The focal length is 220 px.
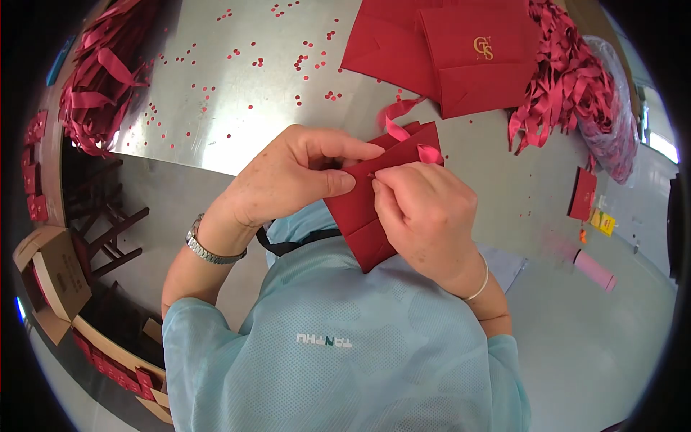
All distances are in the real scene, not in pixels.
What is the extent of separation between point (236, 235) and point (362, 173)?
0.125 meters

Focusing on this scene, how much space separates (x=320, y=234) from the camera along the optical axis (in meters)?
0.324

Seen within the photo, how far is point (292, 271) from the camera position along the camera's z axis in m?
0.271

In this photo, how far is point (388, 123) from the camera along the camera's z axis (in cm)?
21.0

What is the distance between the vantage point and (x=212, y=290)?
0.210 m

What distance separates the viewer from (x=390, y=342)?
169mm

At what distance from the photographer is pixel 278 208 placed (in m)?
0.153

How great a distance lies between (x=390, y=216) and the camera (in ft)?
0.588

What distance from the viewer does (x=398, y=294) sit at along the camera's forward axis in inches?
8.01

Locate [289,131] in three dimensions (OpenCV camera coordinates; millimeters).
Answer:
(-45, -72, 151)

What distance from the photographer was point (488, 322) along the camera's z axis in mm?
235

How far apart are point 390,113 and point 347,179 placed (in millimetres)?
96

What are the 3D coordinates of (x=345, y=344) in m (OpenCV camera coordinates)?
(-0.003, 0.094, 0.158)

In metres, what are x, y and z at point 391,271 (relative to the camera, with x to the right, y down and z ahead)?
(0.046, 0.048, 0.234)
